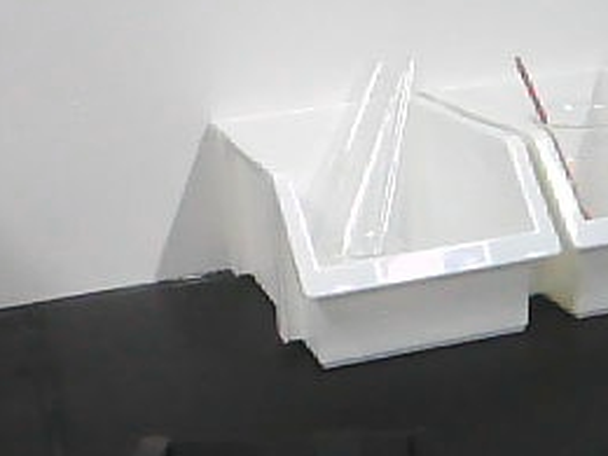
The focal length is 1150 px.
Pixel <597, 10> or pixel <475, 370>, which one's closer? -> Between pixel <475, 370> and pixel <597, 10>, the one more in the foreground is pixel <475, 370>.
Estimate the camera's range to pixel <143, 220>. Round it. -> The camera sees pixel <143, 220> at a depth of 82 cm.
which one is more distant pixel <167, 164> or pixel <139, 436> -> From the camera's viewpoint, the farther of pixel <167, 164> and pixel <139, 436> is pixel <167, 164>.
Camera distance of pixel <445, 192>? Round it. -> The scene depth at pixel <445, 192> is 75 cm.
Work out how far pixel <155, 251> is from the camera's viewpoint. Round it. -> The distance between the lens and pixel <155, 251> is 82 cm.
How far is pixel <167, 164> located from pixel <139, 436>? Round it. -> Taking depth into account, pixel <167, 164> and pixel <139, 436> are 26 cm apart.
